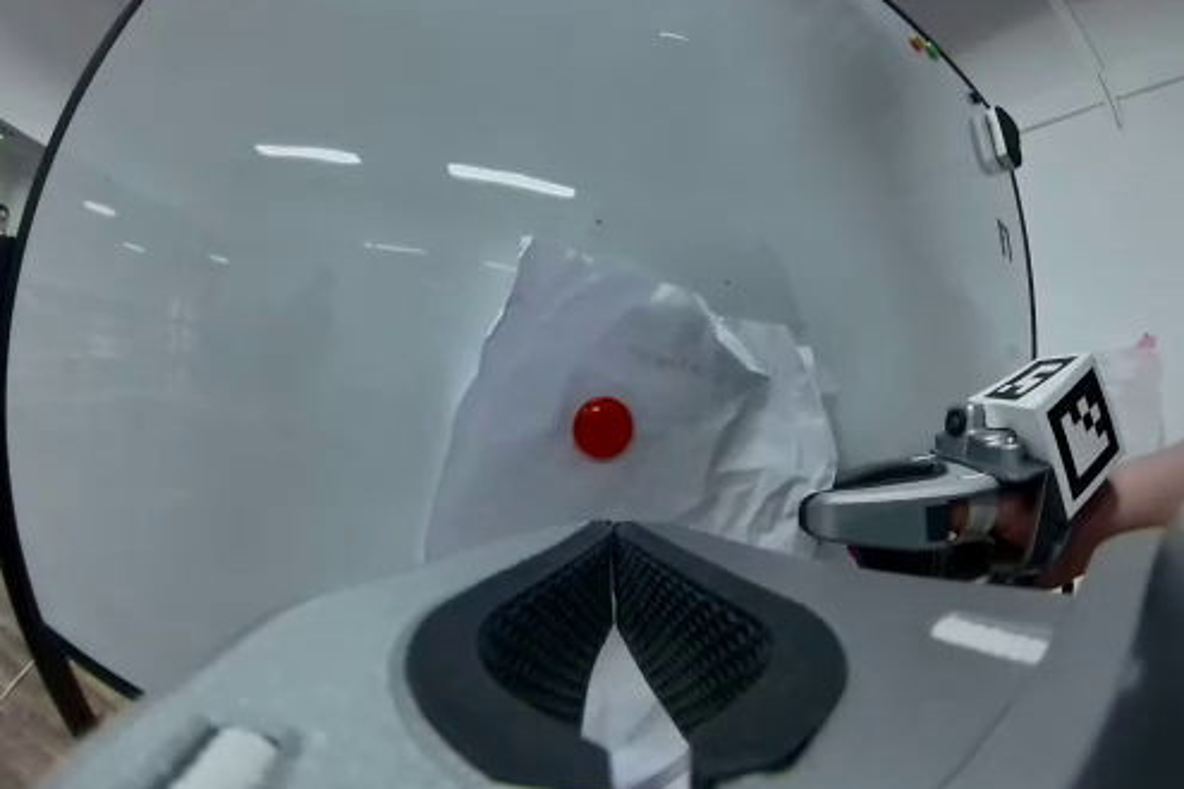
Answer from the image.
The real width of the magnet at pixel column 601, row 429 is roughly 3.0 cm.
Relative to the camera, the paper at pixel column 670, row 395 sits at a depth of 18.8 cm.
